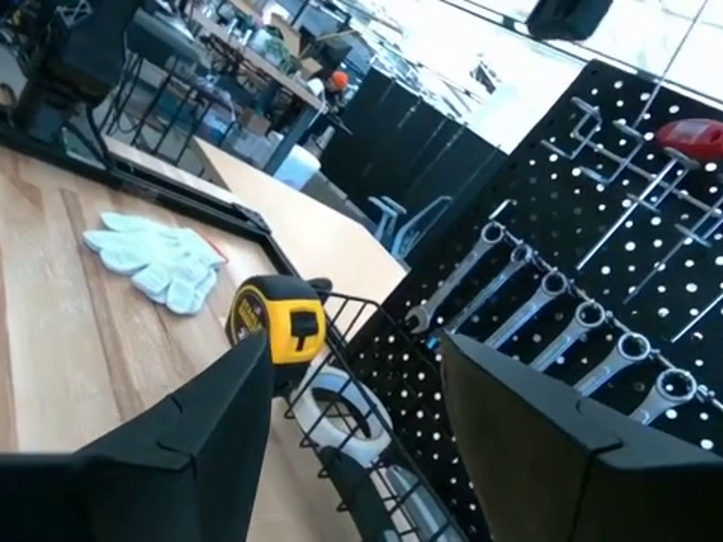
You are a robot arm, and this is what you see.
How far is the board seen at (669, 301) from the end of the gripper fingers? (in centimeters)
33.4
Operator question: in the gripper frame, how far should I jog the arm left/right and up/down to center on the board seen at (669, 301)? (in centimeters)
right: 24.0, down: 8.2
